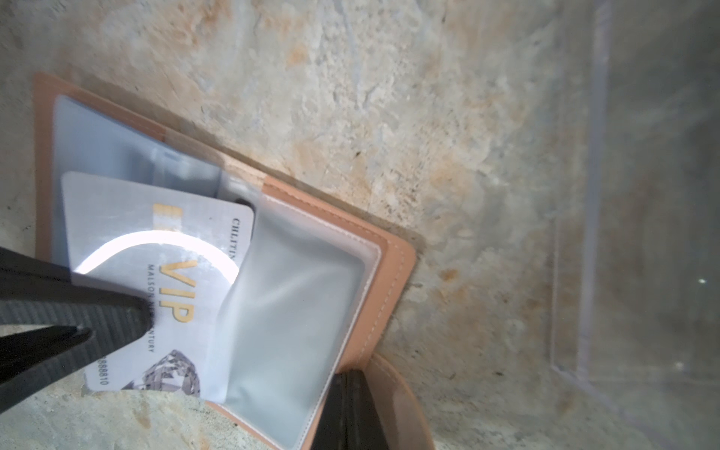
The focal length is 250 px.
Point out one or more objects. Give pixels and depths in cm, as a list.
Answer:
- card holder [396, 264]: 8.8 cm
- pale card [155, 240]: 9.2 cm

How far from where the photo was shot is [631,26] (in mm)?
64

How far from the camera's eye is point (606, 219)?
0.238ft

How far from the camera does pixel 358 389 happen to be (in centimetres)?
8.2

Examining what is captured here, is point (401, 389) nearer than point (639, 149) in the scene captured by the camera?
No

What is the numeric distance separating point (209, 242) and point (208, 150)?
3.4 centimetres

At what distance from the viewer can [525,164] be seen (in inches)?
2.95

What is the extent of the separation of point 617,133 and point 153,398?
0.216m

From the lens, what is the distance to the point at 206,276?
0.099m

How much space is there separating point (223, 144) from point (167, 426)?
143mm

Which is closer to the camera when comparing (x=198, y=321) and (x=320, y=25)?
(x=320, y=25)

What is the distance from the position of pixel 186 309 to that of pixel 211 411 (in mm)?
59

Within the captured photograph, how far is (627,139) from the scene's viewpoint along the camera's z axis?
68 mm

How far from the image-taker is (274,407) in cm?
11.1

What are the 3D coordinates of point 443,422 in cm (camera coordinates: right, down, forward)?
(3.7, 6.6, 9.7)

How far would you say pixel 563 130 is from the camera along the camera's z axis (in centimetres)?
7.1

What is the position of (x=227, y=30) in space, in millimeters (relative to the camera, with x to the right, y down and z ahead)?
(-43, -69, 90)

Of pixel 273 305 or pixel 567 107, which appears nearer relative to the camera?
pixel 567 107
